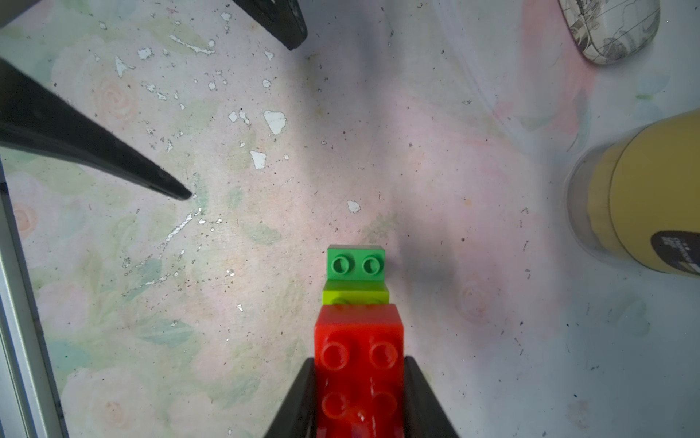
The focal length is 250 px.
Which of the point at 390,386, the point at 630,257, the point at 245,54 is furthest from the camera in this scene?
the point at 245,54

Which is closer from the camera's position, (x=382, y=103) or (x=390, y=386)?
(x=390, y=386)

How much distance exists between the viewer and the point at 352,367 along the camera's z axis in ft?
0.261

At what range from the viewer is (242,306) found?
0.233m

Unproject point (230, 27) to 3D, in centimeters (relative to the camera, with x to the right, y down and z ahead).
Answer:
(-11.2, -16.7, 22.3)

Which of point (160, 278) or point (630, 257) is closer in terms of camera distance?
point (630, 257)

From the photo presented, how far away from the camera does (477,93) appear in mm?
234

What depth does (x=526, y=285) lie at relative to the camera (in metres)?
0.242

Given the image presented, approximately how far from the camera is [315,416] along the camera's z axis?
79mm

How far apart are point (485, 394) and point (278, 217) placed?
26.0cm

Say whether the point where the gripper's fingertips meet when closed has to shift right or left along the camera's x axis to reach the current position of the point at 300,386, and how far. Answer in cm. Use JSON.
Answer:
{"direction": "left", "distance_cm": 1.7}

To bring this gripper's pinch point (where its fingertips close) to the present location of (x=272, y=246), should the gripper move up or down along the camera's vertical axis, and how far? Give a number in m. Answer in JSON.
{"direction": "up", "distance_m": 0.032}

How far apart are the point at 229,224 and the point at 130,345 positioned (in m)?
0.142

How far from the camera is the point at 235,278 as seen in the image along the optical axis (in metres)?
0.231

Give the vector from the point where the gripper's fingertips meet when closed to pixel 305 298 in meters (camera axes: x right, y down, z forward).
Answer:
(-0.047, 0.014, 0.140)

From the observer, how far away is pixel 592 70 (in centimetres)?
23.5

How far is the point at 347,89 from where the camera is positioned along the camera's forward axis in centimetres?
22.9

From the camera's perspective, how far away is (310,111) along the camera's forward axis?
0.228 m

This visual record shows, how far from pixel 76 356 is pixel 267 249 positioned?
0.201 meters

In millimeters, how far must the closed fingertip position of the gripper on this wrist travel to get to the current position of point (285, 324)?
159

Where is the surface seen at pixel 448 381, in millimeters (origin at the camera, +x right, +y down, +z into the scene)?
(94, 143, 243)

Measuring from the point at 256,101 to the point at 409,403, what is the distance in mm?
242

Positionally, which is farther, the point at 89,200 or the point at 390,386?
the point at 89,200

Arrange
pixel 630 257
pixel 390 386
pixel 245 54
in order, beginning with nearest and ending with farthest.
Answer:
1. pixel 390 386
2. pixel 630 257
3. pixel 245 54

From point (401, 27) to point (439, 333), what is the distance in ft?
0.896

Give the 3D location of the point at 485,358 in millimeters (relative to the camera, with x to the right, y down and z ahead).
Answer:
(131, 123, 243)

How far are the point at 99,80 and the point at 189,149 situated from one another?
95 mm
